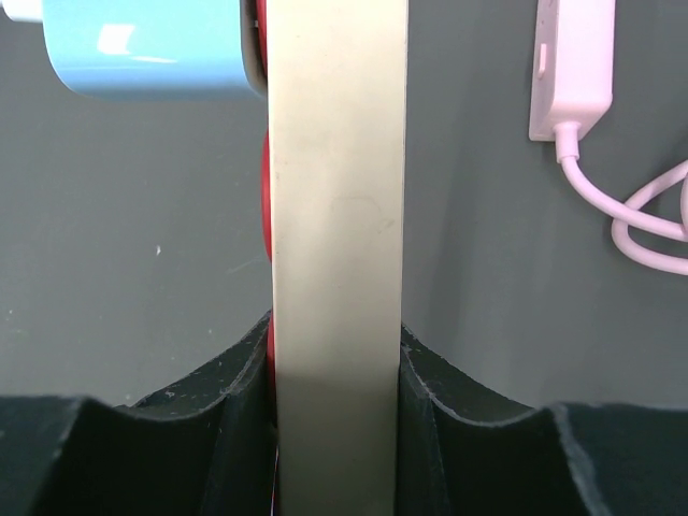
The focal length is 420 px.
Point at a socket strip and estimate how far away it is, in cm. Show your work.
Position in the image: (335, 204)
Endpoints: (272, 258), (401, 258)
Span in the image = 401 - 272 = 129 px
True span ≈ 2.8 cm
Depth = focal length × true span / span in the image = 420 × 2.8 / 129 = 9.1 cm
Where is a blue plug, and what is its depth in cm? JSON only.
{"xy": [145, 48], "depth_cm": 8.9}
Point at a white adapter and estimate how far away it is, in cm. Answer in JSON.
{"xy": [572, 75], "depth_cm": 20.1}
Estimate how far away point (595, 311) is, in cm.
21.7
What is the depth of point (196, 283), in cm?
29.9
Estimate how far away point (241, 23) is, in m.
0.088
